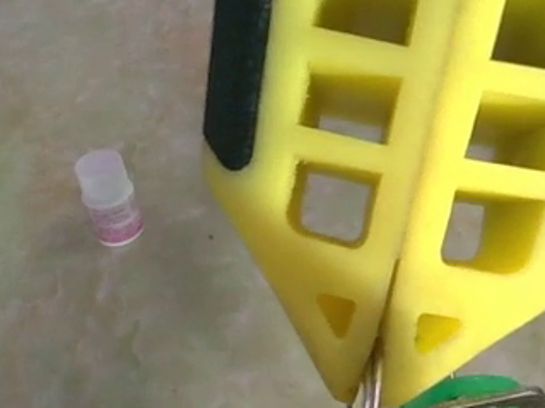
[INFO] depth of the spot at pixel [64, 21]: 619 mm.
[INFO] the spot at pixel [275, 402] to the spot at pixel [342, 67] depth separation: 234 mm.
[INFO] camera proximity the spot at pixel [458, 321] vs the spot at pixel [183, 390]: The spot at pixel [458, 321].
